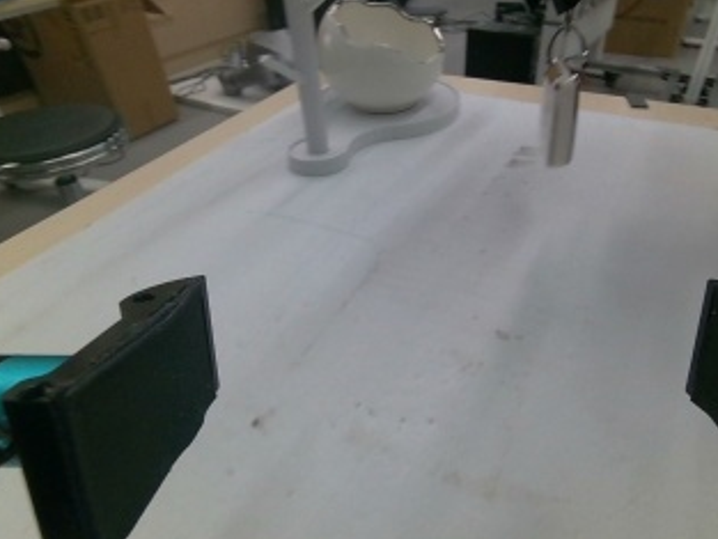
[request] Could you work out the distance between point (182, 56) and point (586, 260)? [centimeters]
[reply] 282.3 cm.
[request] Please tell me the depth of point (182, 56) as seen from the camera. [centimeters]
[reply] 269.6 cm.
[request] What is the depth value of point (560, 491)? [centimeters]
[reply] 21.5 cm.
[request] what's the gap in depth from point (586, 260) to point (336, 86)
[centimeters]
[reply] 17.5 cm.
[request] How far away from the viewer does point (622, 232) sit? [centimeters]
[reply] 36.1 cm.
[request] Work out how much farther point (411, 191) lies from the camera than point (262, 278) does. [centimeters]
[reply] 7.9 cm.
